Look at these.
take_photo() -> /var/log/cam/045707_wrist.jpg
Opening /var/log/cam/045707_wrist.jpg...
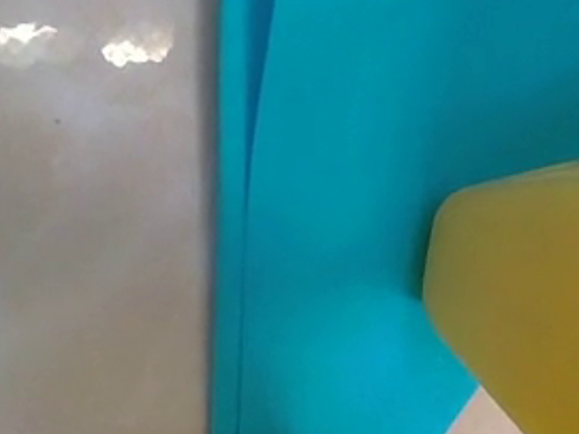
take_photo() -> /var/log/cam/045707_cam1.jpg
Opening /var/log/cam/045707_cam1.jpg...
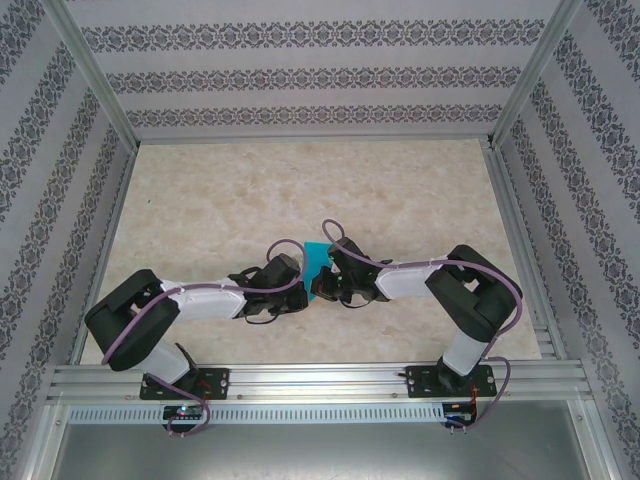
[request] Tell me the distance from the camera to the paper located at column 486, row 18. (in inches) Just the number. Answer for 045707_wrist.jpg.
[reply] 3.7
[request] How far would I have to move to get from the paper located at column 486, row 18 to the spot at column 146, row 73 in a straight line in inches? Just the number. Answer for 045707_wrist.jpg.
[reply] 1.6
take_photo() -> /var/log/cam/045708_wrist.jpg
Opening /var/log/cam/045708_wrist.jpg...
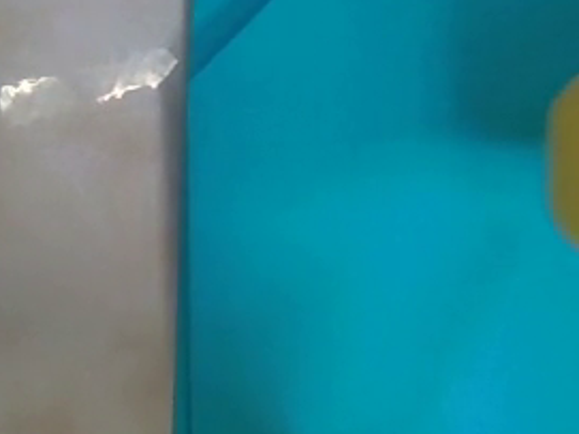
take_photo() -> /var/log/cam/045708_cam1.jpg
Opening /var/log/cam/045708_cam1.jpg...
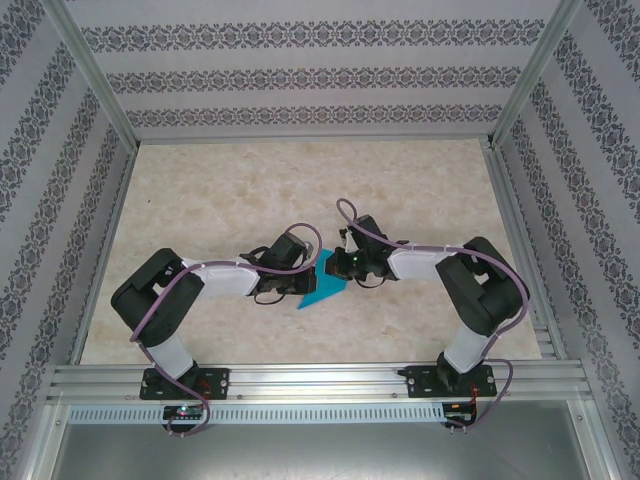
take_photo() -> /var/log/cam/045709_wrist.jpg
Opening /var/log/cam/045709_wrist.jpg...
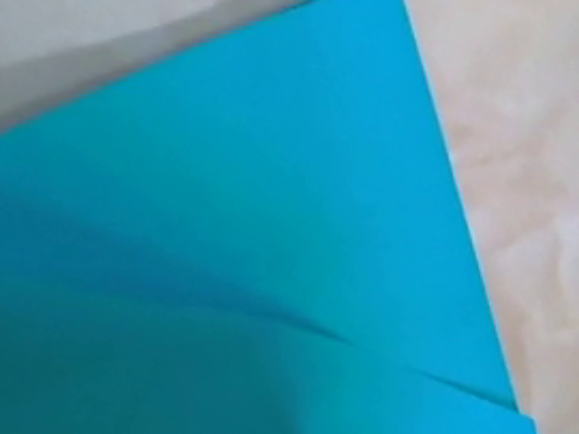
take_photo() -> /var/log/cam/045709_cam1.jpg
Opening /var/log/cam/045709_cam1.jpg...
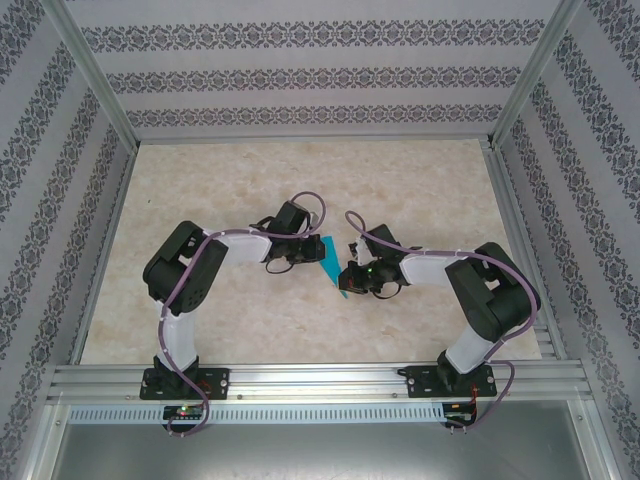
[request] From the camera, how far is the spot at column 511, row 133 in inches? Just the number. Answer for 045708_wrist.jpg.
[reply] 4.1
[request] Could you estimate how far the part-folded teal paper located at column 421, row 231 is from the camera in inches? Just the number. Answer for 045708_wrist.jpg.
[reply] 3.9
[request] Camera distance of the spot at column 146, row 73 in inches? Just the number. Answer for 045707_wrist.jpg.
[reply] 3.1
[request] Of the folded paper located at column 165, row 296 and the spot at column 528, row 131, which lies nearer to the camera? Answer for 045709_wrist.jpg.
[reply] folded paper located at column 165, row 296
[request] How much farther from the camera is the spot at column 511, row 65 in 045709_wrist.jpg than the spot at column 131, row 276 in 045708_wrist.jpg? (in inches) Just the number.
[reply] 1.0
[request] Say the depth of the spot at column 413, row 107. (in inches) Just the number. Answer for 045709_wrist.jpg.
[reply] 3.9
